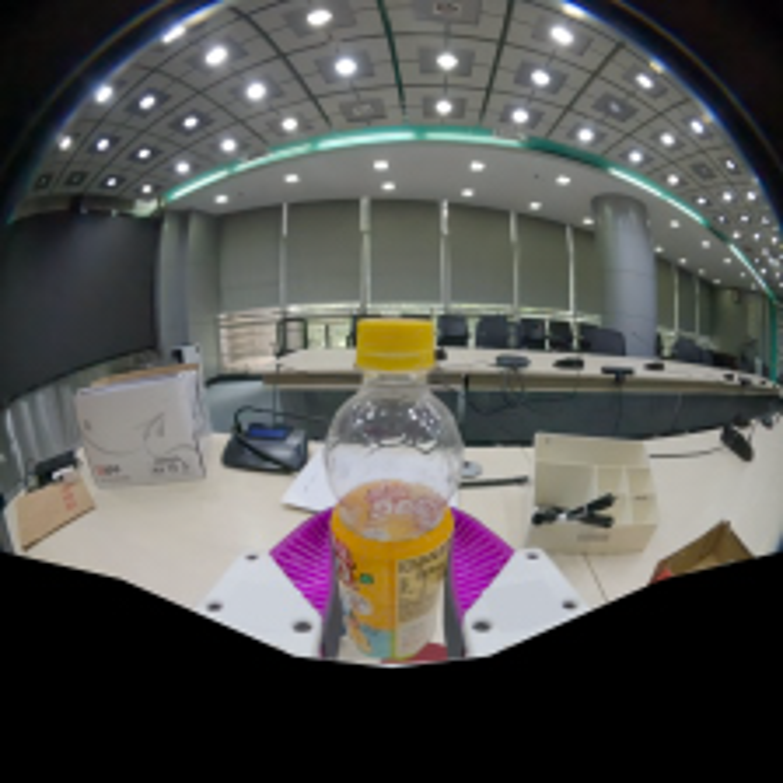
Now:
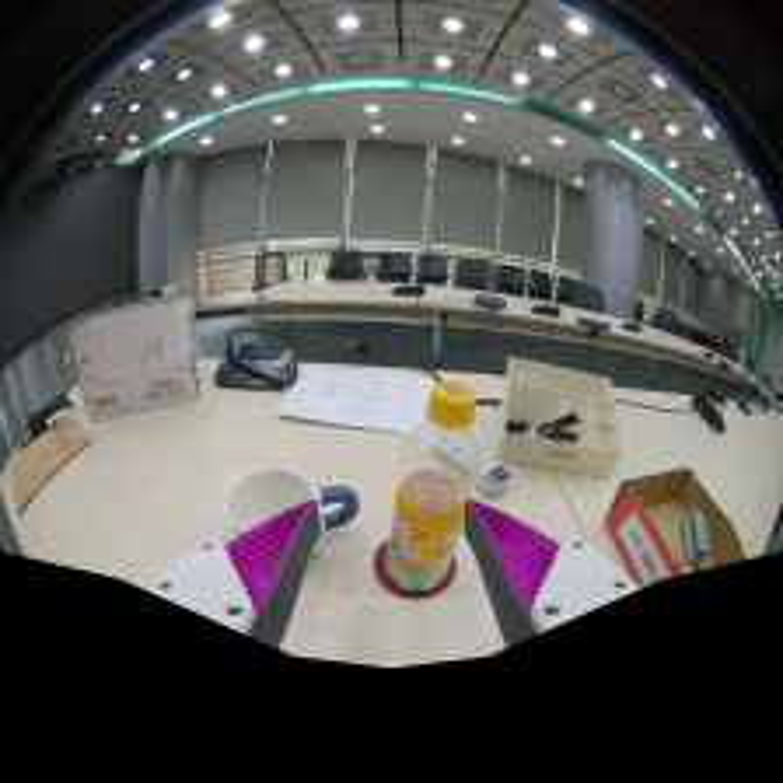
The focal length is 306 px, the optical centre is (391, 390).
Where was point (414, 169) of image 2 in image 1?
[428, 227]
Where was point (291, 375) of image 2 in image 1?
[301, 458]
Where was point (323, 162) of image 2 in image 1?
[338, 223]
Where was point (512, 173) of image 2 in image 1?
[522, 221]
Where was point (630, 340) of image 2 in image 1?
[655, 381]
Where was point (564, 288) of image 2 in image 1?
[584, 335]
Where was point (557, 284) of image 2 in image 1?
[578, 333]
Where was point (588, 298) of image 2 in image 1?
[610, 343]
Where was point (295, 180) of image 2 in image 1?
[312, 242]
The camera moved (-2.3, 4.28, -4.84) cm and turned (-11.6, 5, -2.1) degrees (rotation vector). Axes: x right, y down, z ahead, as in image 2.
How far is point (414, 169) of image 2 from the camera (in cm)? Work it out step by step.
In image 1: (428, 227)
Lens distortion: too large to triangulate
Depth ≈ 417.5 cm
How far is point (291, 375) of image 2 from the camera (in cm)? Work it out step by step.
In image 1: (301, 458)
Lens distortion: small
With the camera's turn undone = (301, 458) rotated by (11.6, -5, 2.1) degrees = (272, 392)
Disparity in x = 272 - 291 = -19 px
Pixels from centre = 272 - 391 = -119 px
Depth = (focal length * move right - pixels from centre * move ahead) / disparity = (306 * (-2.3) - (-119) * (-4.84)) / (-19) = (-703.8 - 575.96) / (-19) = -1279.76 / (-19) = 67.4 cm
